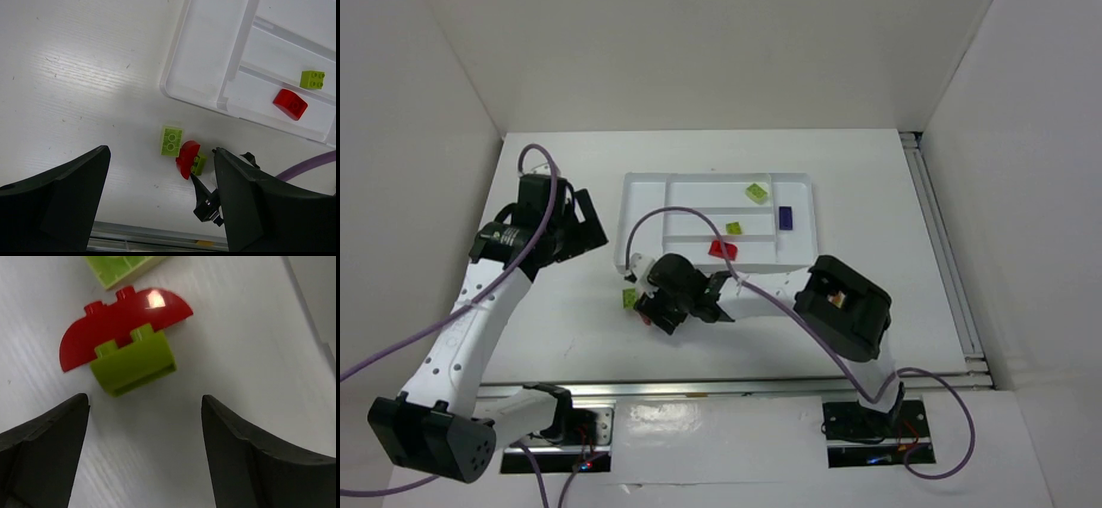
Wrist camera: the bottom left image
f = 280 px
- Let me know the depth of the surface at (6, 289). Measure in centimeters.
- 14.1 centimeters.
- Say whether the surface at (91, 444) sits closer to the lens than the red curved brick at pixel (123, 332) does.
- No.
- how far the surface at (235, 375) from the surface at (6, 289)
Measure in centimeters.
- 13.2 centimeters.
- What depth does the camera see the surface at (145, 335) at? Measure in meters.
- 0.109 meters.
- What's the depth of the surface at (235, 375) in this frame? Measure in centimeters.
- 15.6 centimeters.
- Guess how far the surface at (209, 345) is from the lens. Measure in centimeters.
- 15.2 centimeters.
